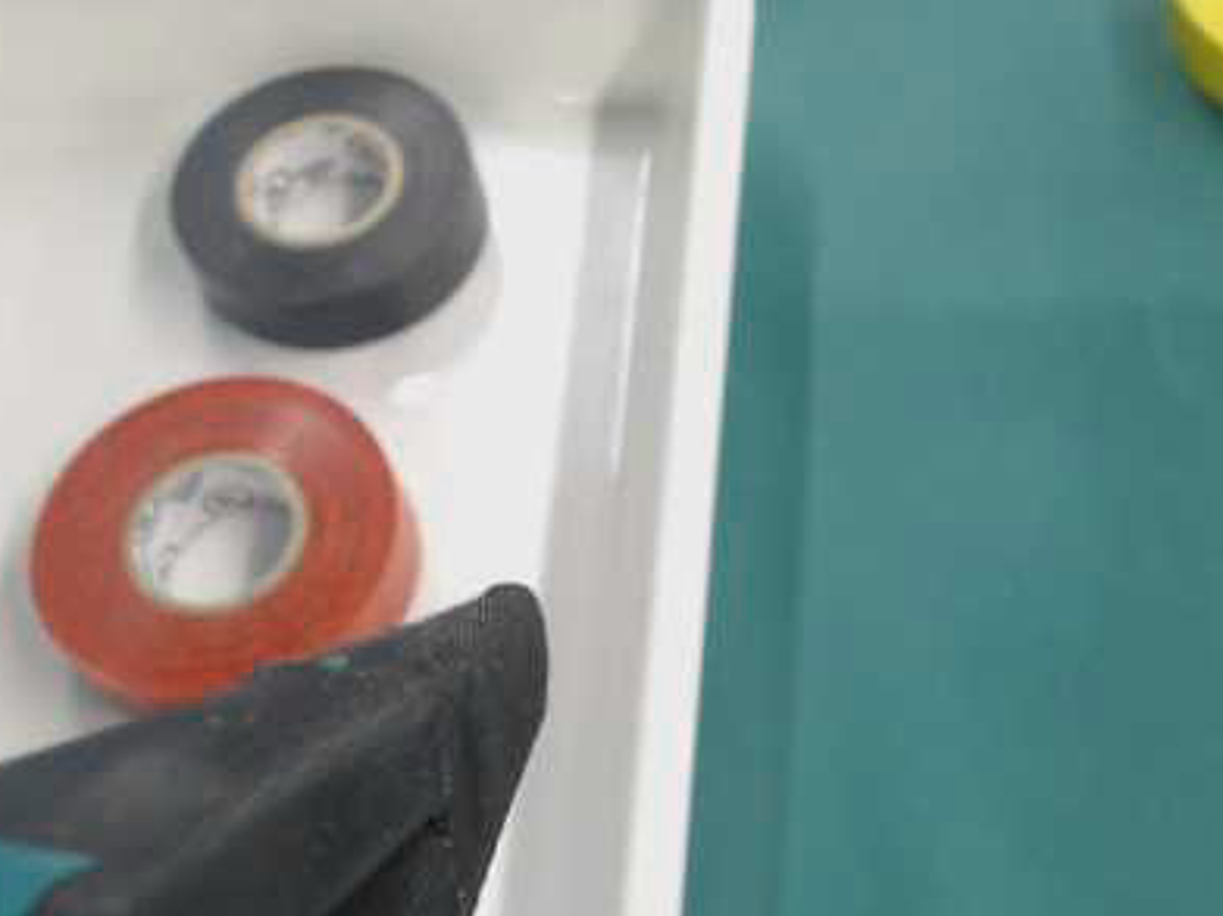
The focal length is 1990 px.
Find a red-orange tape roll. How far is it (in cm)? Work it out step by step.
Pixel: (226, 533)
Opposite edges: (34, 601), (389, 469)
Size in the image = √((389 − 34)² + (601 − 469)²) = 379 px
True size ≈ 7.4 cm
Depth = focal length × true size / size in the image = 1990 × 7.4 / 379 = 38.9 cm
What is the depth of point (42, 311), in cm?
45.8
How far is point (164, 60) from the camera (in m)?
0.479
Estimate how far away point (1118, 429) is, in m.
0.432
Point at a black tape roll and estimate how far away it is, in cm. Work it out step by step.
Pixel: (329, 211)
Opposite edges: (190, 254), (469, 161)
Size in the image = √((469 − 190)² + (254 − 161)²) = 294 px
True size ≈ 6.4 cm
Depth = focal length × true size / size in the image = 1990 × 6.4 / 294 = 43.3 cm
